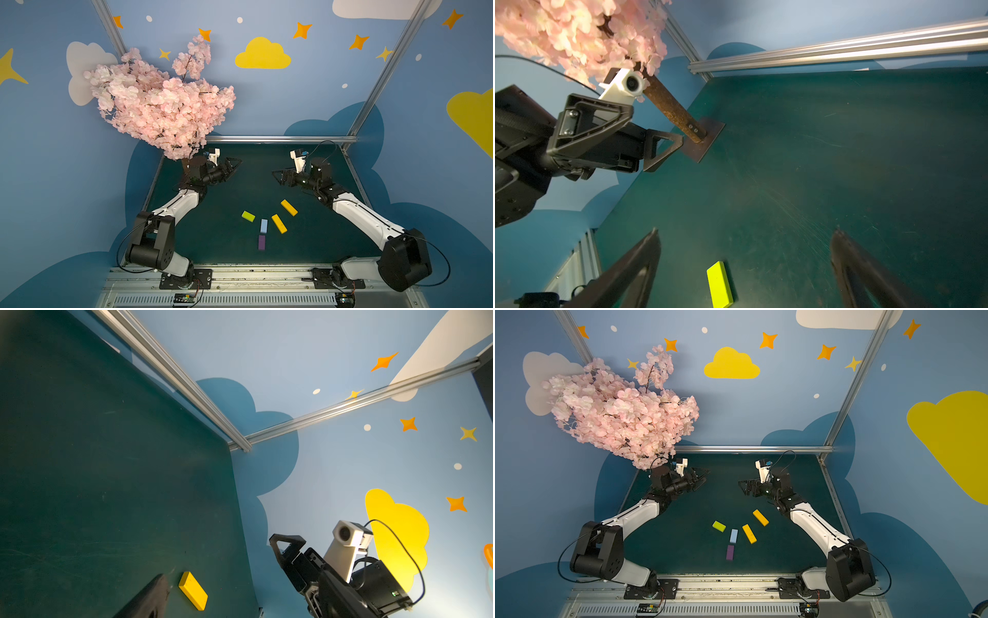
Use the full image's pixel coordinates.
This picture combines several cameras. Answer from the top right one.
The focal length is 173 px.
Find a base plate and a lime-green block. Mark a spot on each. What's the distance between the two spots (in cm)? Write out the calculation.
Base plate: at (703, 137), depth ≈ 56.0 cm
Lime-green block: at (720, 285), depth ≈ 29.7 cm
Difference in the image plane ≈ 26.4 cm
Depth difference = 56.0 - 29.7 = 26.3 cm
Total distance = √(difference in the image plane² + depth difference²) = √(26.4² + 26.3²) = 37.3 cm
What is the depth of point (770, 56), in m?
0.51
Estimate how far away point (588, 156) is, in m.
0.19
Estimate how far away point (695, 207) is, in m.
0.43
